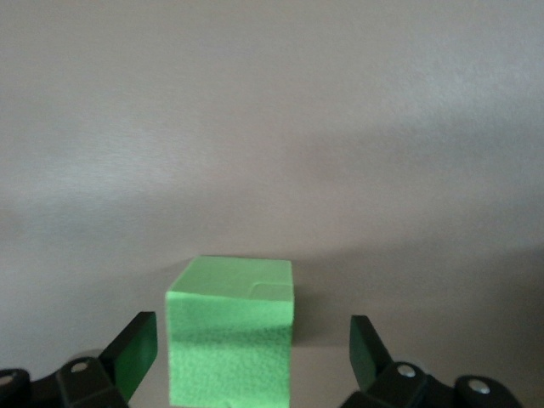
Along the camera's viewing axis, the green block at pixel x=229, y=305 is one hundred fifty millimetres out.
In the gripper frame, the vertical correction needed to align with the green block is nineteen millimetres up.
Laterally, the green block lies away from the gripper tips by ten millimetres to the left.
